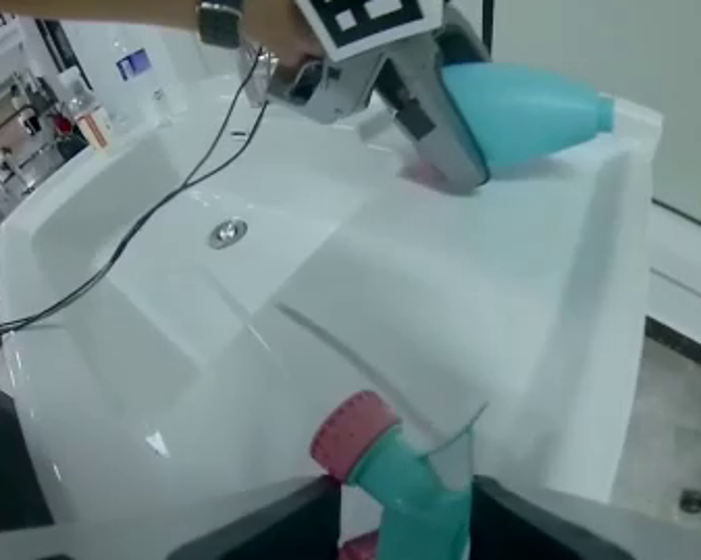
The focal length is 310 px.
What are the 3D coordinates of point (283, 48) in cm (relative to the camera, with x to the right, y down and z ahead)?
(-5.1, -16.3, 20.3)

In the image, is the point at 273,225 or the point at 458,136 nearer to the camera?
the point at 458,136

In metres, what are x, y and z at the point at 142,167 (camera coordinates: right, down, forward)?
(-0.446, -0.246, 0.622)

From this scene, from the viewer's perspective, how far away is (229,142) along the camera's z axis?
526 mm

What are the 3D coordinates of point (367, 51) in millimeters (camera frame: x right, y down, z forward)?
(6, -137, 171)

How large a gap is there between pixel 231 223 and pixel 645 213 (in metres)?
0.55

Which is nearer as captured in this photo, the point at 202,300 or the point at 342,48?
the point at 342,48

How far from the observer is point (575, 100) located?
0.567 feet

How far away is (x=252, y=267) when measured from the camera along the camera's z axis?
1.497 ft

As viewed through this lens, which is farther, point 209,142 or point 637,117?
point 209,142

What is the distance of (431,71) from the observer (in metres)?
0.18

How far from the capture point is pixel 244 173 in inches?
20.68

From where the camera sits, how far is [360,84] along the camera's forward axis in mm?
187

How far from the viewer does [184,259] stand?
0.51 meters

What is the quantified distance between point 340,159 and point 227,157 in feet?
0.85

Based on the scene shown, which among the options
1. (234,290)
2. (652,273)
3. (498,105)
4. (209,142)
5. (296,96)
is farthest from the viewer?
(652,273)

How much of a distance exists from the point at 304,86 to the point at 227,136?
368mm

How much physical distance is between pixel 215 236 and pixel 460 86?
1.464 ft

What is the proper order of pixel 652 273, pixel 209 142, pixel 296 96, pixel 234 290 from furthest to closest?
pixel 652 273 > pixel 209 142 > pixel 234 290 > pixel 296 96

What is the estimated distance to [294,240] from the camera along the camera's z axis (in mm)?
467

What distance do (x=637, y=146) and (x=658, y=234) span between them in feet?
2.49

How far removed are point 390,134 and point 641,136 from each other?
26.5 centimetres

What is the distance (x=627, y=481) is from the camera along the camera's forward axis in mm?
573
